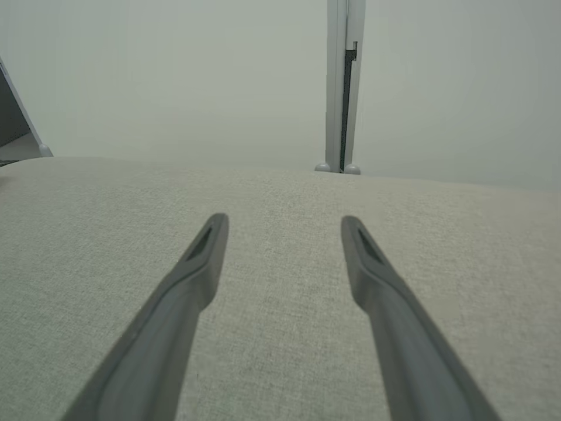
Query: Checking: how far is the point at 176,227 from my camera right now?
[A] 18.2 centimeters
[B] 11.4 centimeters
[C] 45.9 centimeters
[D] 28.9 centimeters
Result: [D] 28.9 centimeters
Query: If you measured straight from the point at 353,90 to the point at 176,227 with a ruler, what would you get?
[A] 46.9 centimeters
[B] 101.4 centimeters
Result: [A] 46.9 centimeters
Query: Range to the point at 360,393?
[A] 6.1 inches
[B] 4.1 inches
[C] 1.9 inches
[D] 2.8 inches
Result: [A] 6.1 inches
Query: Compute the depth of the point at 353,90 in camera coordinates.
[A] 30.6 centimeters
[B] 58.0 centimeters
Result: [B] 58.0 centimeters
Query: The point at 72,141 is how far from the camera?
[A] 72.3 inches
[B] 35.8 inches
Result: [B] 35.8 inches
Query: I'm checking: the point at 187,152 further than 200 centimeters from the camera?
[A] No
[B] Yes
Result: [A] No
